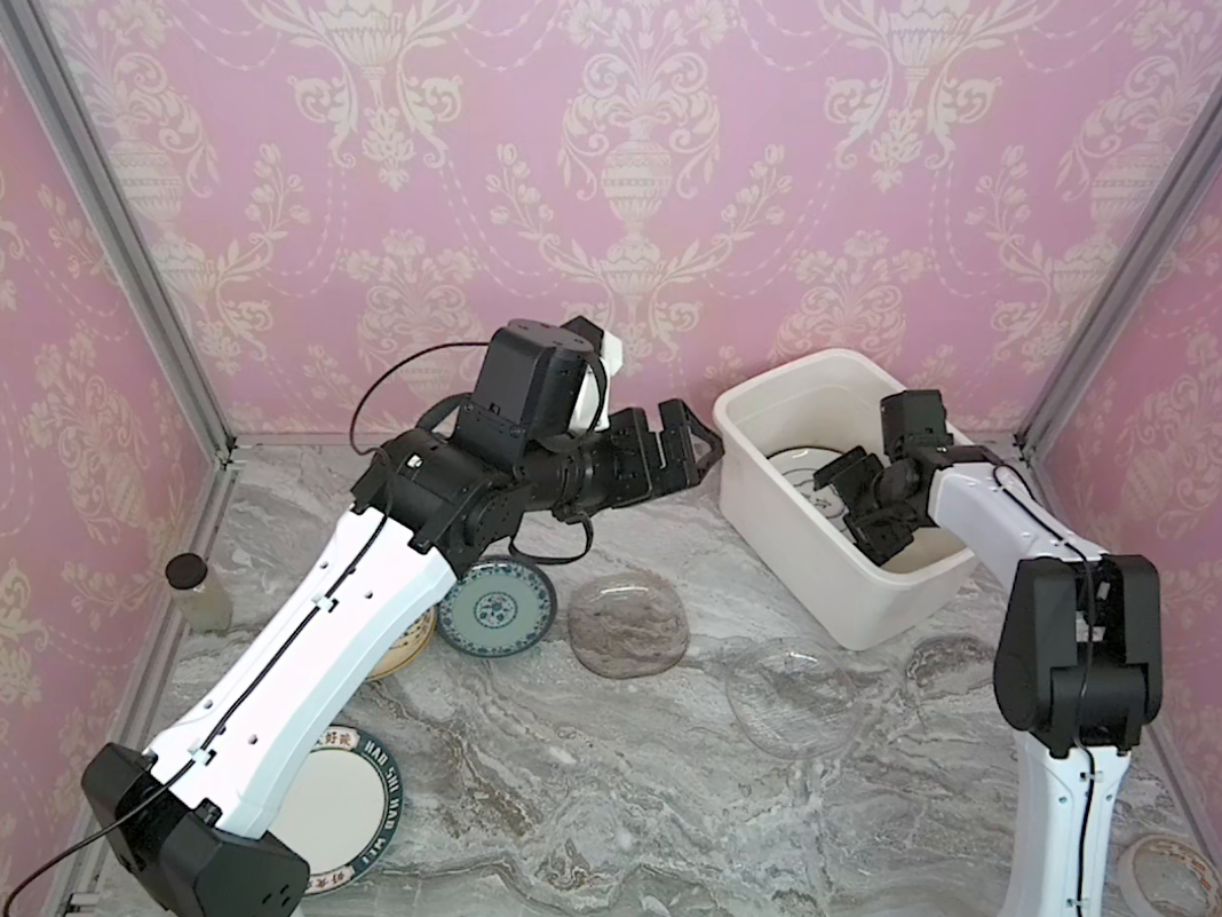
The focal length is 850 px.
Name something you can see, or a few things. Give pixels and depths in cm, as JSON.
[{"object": "white plate green lettered rim", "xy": [347, 776], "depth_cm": 91.0}, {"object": "glass jar with black lid", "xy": [205, 608], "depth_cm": 98.3}, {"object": "clear glass oval plate", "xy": [635, 625], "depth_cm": 104.5}]
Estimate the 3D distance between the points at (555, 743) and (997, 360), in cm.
79.6
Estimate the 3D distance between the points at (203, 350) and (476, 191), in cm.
45.8
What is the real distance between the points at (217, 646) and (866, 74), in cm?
96.7
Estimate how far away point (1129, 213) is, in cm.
99.4
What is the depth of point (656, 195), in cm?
98.3
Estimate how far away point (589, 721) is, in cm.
95.9
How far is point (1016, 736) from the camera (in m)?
0.647
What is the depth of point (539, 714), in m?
0.964
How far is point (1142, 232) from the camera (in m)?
0.997
